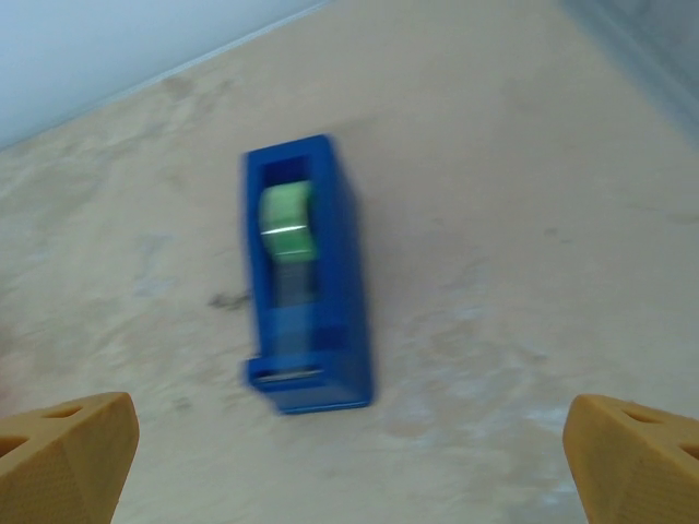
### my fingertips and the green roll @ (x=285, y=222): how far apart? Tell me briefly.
Looks like 143 mm.

